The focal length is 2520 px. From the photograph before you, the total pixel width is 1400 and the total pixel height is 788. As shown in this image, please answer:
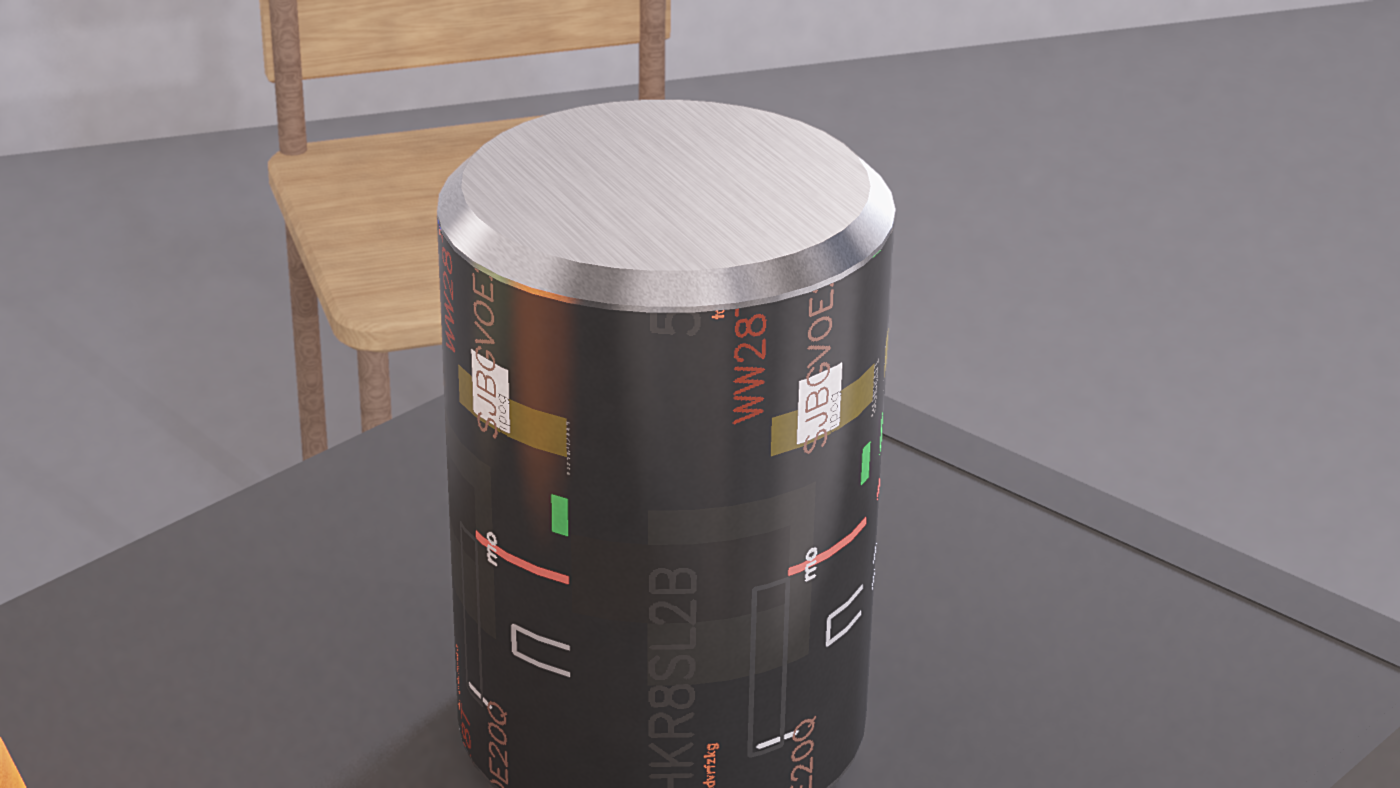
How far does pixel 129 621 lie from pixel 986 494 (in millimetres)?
179

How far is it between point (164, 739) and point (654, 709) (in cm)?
10.0

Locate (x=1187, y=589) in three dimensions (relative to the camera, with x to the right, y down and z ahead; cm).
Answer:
(9.7, 3.9, 50.3)

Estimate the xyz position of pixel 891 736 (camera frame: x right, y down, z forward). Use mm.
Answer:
(35, 62, 459)

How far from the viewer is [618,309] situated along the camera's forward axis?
1.237 ft

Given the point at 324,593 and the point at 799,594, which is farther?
the point at 324,593

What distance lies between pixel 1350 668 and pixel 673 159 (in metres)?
0.171

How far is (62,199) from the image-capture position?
3.516 meters

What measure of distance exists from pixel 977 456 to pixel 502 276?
0.616 feet

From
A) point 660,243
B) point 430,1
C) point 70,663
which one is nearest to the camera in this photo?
point 660,243

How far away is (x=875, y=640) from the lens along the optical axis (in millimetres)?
486

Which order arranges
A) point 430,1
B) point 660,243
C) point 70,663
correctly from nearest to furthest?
point 660,243 < point 70,663 < point 430,1

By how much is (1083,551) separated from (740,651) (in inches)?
5.00

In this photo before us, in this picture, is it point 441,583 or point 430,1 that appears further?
point 430,1

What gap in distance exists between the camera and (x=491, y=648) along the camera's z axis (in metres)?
0.423

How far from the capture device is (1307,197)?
3.578 m

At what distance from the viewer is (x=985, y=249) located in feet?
11.212

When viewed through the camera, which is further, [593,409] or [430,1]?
[430,1]

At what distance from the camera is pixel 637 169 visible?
1.344 ft

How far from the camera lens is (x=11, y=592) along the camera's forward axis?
2666mm

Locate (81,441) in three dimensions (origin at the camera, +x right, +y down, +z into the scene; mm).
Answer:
(-722, 55, 2941)

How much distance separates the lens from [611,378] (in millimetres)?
383

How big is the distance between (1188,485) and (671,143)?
2.537 meters
